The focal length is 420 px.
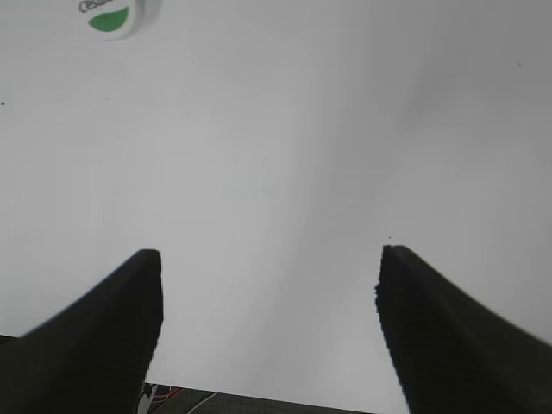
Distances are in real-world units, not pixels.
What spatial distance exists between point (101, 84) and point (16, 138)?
0.06 m

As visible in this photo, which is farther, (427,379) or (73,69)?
(73,69)

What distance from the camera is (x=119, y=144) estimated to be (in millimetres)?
244

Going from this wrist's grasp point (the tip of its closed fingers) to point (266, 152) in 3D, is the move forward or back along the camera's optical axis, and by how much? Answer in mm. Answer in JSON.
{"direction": "forward", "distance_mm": 126}

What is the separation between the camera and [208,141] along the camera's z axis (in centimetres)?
24.4

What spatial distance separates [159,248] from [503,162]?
216 millimetres

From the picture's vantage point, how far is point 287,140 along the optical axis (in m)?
0.24

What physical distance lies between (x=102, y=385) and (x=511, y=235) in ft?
0.86

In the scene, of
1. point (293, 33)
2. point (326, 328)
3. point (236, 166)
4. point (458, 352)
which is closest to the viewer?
point (458, 352)

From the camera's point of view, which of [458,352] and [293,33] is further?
[293,33]

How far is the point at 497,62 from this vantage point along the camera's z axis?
227 millimetres

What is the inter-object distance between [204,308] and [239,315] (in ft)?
0.08

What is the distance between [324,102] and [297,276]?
117 millimetres

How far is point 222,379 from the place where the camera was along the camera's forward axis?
319 mm

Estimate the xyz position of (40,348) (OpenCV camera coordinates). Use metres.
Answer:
(-0.041, 0.027, 0.073)

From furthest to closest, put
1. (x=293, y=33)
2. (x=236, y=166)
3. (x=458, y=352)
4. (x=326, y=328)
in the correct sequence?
(x=326, y=328) > (x=236, y=166) > (x=293, y=33) > (x=458, y=352)

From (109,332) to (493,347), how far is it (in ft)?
0.23

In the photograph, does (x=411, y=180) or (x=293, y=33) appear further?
(x=411, y=180)

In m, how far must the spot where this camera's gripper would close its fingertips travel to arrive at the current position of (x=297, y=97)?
0.14

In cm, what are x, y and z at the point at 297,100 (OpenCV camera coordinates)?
(1.1, -5.0, 23.4)

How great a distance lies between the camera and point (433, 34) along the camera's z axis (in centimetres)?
22.1

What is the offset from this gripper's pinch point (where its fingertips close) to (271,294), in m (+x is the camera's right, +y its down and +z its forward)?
(-0.004, 0.045, 0.167)

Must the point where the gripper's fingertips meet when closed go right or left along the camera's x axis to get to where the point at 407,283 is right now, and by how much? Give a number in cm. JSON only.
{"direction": "right", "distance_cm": 3.1}

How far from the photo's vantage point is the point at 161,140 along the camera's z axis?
244mm

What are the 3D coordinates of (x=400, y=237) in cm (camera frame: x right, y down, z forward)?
(7.8, 3.0, 27.1)

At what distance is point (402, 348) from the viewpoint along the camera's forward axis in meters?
0.10

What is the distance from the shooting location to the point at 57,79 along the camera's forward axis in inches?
9.04
